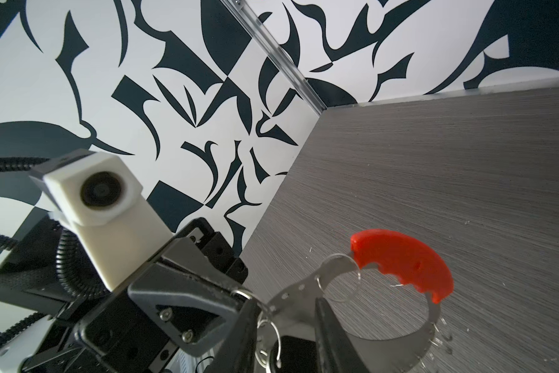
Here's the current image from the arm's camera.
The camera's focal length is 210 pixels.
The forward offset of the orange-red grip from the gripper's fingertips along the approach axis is 3.7 centimetres.
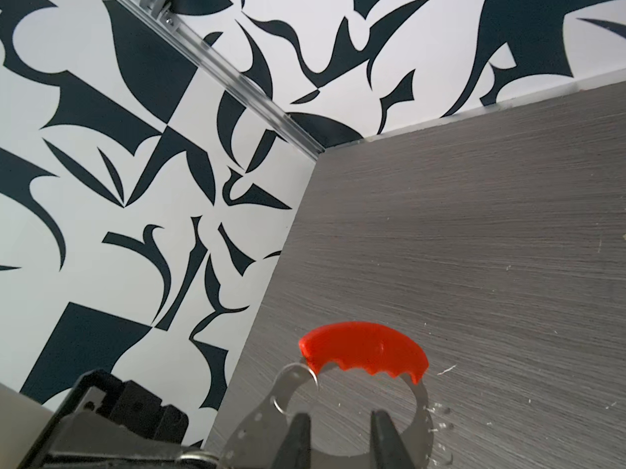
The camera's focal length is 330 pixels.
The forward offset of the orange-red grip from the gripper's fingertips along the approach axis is 8.2 centimetres.
